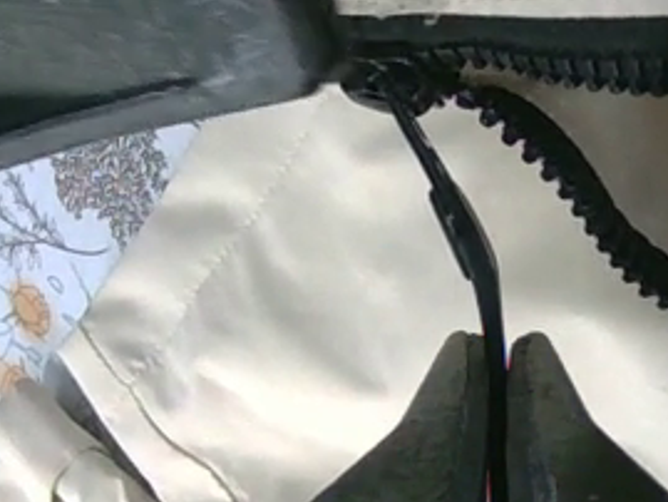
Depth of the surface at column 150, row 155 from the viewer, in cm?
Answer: 28.5
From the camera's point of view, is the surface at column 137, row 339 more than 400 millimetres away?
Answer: Nope
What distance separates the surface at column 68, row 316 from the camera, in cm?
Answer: 33.7
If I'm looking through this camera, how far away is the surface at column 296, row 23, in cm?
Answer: 10.0
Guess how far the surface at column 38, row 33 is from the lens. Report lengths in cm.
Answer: 11.6
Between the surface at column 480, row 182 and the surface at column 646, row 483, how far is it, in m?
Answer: 0.111
